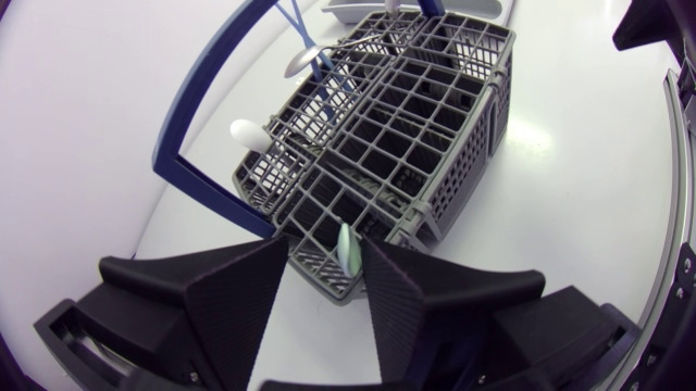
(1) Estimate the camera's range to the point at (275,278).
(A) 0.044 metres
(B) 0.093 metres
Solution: B
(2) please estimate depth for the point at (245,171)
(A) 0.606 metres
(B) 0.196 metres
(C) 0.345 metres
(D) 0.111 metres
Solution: B
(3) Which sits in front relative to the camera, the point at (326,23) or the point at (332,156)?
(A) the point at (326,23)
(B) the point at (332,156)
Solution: B
